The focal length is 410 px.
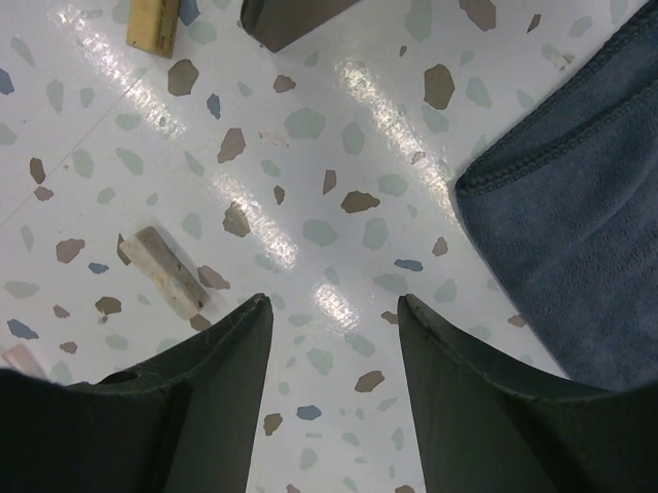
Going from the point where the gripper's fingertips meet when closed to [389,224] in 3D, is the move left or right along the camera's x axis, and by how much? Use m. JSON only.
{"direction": "right", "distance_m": 0.030}

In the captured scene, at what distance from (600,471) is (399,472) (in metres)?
0.270

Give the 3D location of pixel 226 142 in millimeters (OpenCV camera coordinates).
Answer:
(-58, -58, 214)

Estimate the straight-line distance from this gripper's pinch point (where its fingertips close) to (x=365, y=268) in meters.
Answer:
0.086

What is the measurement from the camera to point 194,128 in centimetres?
21.2

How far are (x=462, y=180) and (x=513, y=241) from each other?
42 millimetres

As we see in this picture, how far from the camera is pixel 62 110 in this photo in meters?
0.210

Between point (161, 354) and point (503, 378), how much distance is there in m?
0.070

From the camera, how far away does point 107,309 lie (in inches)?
9.62

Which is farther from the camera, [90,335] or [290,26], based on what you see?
[90,335]

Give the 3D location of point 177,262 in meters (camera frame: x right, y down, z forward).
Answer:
(-0.091, 0.006, 0.230)

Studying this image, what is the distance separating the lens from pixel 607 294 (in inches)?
8.74

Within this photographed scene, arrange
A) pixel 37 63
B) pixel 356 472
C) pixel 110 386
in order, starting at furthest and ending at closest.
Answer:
pixel 356 472 → pixel 37 63 → pixel 110 386

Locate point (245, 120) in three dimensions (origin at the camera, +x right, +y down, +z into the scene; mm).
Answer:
(-48, -69, 210)

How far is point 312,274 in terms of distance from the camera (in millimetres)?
235

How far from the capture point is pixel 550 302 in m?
0.223

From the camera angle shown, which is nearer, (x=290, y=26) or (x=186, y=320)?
(x=290, y=26)

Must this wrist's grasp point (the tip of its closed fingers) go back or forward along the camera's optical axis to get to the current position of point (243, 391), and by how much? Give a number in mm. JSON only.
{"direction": "back", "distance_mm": 46}

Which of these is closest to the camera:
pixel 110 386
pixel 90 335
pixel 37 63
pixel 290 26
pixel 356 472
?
pixel 110 386

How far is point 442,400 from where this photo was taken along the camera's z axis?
87 mm

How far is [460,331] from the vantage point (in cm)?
10.4

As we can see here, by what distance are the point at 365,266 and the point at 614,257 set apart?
0.439 feet

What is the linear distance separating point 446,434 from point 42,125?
0.804 ft

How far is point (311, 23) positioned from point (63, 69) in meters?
0.131

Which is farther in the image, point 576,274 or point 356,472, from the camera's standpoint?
point 356,472

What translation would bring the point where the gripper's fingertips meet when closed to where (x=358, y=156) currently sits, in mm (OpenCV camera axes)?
(13, -69, 65)

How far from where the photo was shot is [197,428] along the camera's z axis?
2.81 inches
